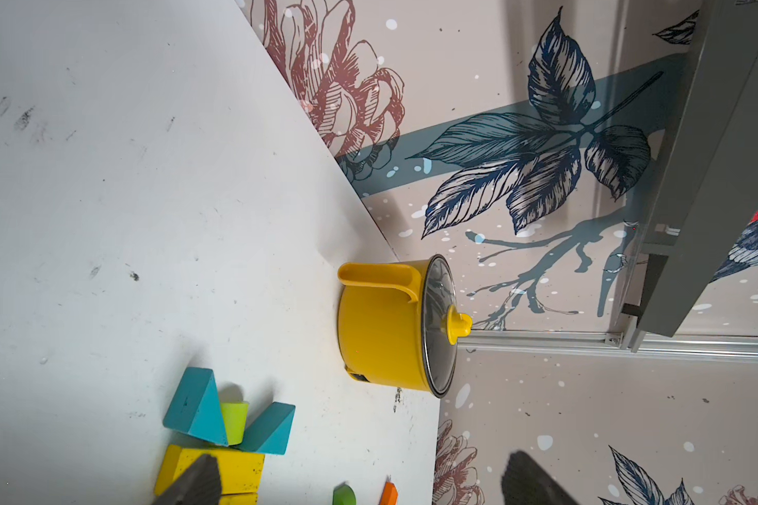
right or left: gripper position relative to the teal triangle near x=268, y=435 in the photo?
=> right
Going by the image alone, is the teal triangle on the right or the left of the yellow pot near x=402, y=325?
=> left
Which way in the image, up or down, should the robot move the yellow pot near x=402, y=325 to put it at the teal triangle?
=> down
